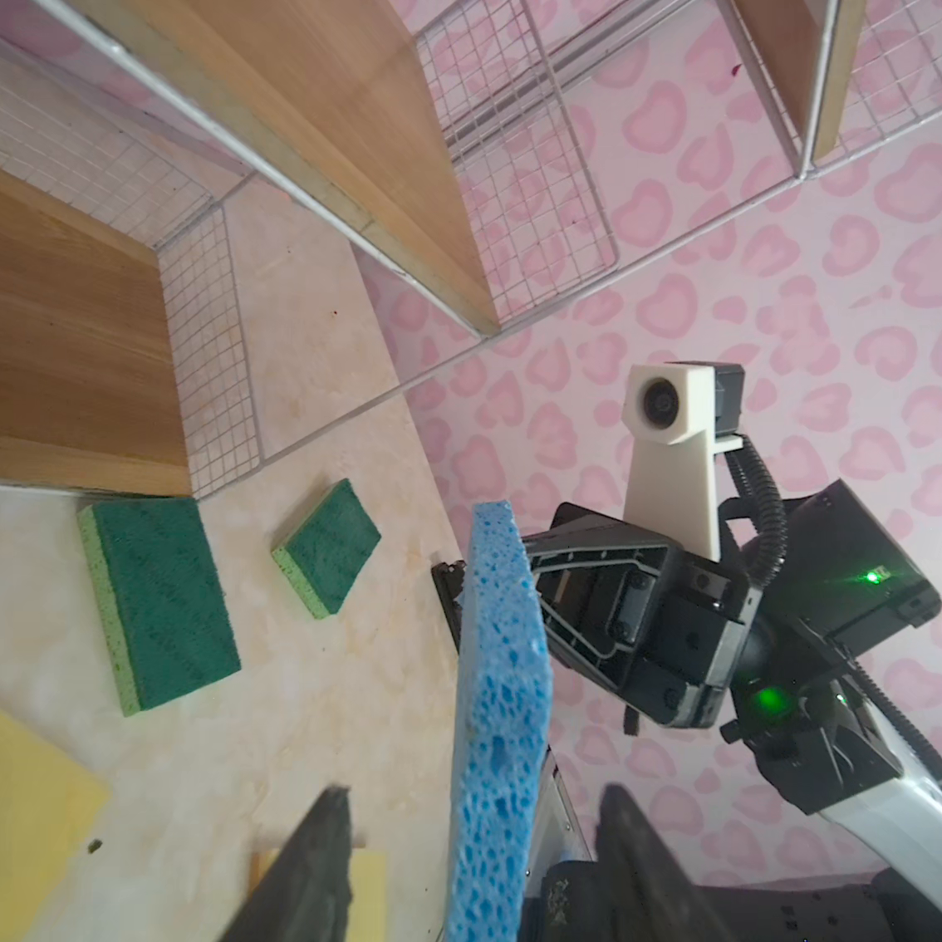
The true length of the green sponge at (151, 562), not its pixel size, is 11.4cm.
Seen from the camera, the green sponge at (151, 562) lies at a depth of 33.9cm.
